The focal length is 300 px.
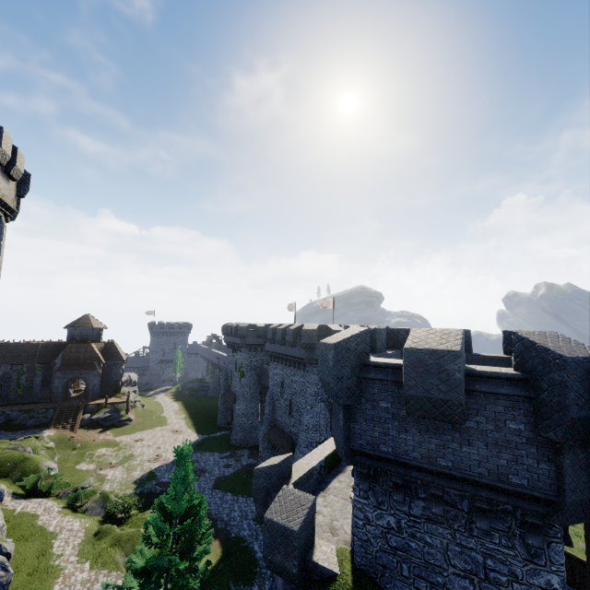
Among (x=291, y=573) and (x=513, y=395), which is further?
(x=291, y=573)

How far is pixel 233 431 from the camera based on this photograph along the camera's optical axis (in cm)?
4400

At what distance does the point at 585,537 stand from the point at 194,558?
14253mm

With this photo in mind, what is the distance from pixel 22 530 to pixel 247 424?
25044 mm

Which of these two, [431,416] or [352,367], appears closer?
[431,416]

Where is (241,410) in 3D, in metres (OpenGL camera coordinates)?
(-7.70, -16.82, -42.88)

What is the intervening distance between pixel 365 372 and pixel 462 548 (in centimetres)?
487

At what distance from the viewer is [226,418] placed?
49.5 meters

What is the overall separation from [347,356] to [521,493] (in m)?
4.93

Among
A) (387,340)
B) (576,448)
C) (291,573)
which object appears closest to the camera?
(576,448)

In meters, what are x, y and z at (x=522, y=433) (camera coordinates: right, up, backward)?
(5.20, -3.17, -6.75)

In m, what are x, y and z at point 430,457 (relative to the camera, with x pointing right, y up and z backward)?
(3.54, -4.24, -7.69)

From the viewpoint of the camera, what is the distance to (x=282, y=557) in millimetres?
9398

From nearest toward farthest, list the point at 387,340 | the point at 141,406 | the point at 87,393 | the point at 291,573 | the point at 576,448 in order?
the point at 576,448 < the point at 291,573 < the point at 387,340 < the point at 87,393 < the point at 141,406

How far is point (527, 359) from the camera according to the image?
6.84 meters

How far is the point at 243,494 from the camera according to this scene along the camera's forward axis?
1190 inches

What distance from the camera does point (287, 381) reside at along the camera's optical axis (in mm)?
30953

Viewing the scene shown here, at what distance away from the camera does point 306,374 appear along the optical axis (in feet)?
90.2

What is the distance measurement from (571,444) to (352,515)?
668 centimetres

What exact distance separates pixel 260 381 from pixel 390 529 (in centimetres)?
3808

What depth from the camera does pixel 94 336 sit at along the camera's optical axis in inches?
2055

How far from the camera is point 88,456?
37.0 metres

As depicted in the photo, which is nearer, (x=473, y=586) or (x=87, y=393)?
(x=473, y=586)
